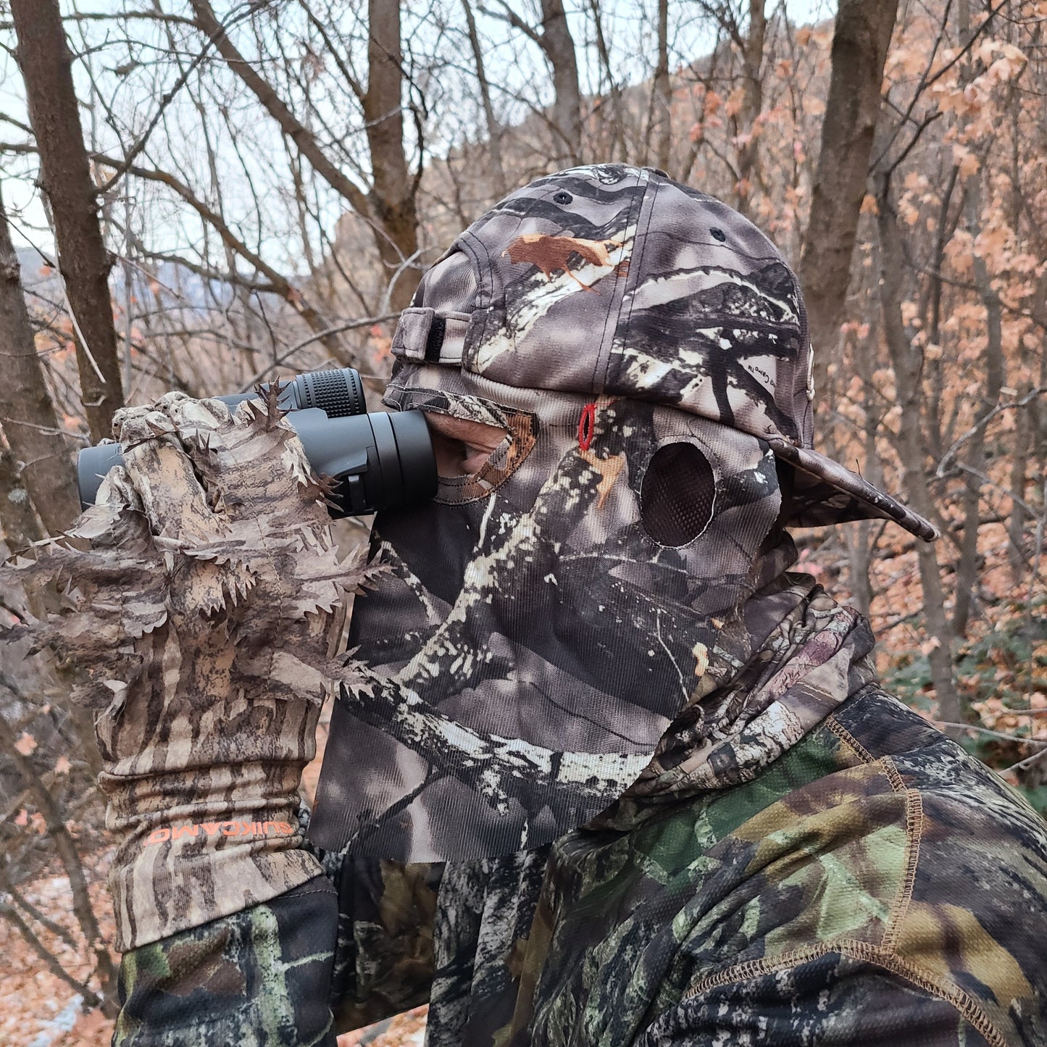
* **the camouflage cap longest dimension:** 297 mm
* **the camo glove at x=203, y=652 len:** 253 mm
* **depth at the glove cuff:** 608 mm
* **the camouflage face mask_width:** 293 mm
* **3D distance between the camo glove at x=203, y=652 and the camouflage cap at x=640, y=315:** 277 mm
